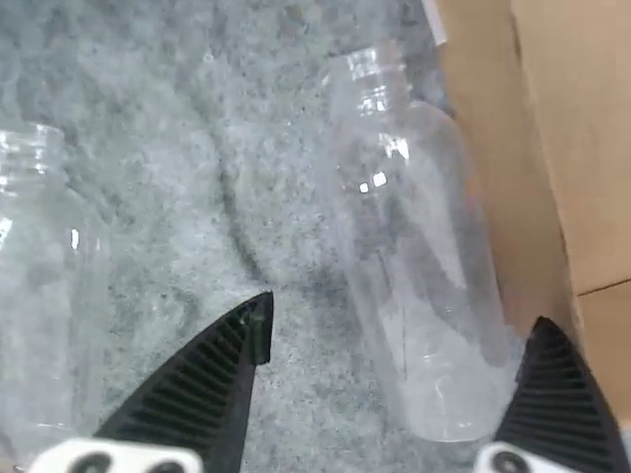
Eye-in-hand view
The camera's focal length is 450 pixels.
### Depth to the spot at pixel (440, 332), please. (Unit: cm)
That's 16.4 centimeters.

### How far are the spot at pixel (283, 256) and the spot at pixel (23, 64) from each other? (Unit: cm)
It comes to 9.2 centimeters.

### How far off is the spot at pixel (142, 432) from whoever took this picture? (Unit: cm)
The depth is 8.2 centimeters.

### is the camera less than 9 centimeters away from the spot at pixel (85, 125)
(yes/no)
No.

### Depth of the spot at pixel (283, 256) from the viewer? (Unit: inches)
5.9 inches.

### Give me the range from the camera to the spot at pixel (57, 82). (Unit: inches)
5.0 inches from the camera.

